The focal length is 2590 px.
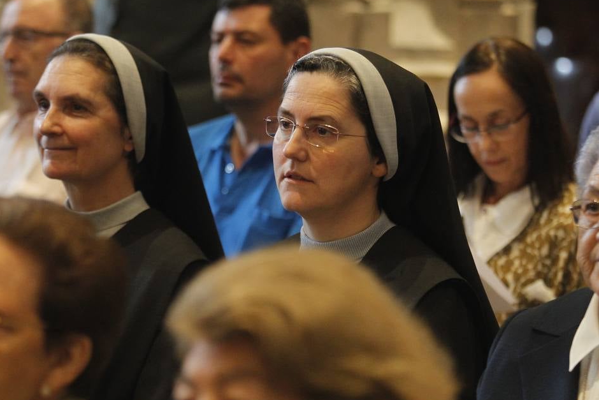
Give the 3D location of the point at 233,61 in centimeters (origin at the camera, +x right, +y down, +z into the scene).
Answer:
(-24, -50, 936)

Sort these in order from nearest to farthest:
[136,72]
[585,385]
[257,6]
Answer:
[585,385] → [136,72] → [257,6]

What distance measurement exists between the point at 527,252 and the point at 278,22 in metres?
2.23

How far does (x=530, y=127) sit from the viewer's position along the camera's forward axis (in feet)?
26.0

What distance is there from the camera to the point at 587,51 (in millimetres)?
17167

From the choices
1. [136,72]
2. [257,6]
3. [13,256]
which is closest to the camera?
[13,256]

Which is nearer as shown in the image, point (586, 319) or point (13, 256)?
point (13, 256)

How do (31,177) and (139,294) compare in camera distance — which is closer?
(139,294)

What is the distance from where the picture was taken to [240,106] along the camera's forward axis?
30.4ft

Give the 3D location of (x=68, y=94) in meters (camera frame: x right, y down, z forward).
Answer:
(-0.61, -0.28, 6.88)

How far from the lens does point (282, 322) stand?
3.33m

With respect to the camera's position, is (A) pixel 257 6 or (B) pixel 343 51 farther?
(A) pixel 257 6

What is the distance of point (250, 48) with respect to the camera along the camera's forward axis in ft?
31.0

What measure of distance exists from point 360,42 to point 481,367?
5808 mm

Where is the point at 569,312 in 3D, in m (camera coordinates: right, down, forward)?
(0.60, 0.25, 5.78)

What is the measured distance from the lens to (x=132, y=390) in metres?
6.00

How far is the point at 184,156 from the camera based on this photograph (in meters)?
6.93

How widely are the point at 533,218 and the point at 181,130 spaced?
1.28 metres

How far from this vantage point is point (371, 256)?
6.26m

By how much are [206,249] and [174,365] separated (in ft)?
3.39

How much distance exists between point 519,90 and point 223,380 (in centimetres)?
460

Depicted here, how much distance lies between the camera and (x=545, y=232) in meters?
7.59

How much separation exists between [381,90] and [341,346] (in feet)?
9.81
